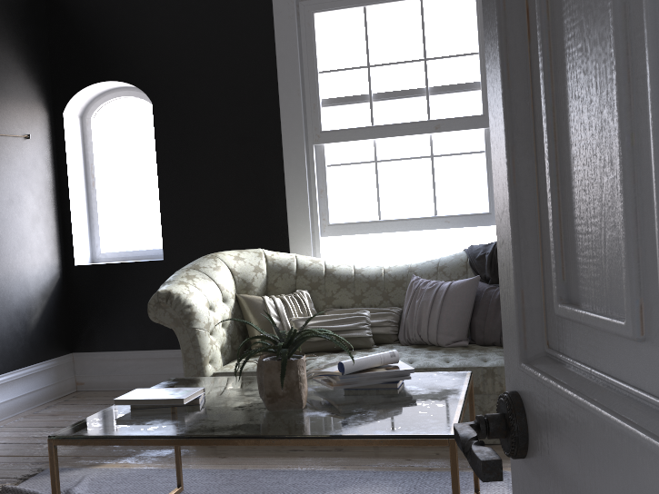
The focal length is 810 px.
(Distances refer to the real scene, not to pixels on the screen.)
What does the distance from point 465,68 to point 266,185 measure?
69.9 inches

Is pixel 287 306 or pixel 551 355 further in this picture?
pixel 287 306

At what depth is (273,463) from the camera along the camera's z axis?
4.32m

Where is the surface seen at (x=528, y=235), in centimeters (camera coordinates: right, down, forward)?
(22, -1, 91)

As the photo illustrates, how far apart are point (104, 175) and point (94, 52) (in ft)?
3.54

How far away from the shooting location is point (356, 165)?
20.5 feet

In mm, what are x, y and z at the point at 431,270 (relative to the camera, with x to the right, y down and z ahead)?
(697, 160, 5563)

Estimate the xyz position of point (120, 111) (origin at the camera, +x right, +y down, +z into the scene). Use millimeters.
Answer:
(-1849, -1202, 7074)

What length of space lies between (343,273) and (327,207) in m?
0.79

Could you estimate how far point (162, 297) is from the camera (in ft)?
16.0

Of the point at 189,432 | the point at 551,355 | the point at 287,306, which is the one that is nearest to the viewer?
the point at 551,355

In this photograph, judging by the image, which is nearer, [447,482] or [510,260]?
[510,260]

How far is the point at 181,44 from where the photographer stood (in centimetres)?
657

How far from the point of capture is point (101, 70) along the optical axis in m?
6.73

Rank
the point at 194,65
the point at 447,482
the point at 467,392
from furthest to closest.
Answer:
1. the point at 194,65
2. the point at 447,482
3. the point at 467,392

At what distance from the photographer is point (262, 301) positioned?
5407 mm

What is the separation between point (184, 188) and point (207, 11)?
1.44 m

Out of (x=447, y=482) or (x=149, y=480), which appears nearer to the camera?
(x=447, y=482)

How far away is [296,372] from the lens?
3014 mm

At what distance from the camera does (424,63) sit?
6052mm

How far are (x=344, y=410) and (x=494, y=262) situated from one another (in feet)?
8.68

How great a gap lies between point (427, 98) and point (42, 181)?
321 cm

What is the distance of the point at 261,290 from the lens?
5609 millimetres
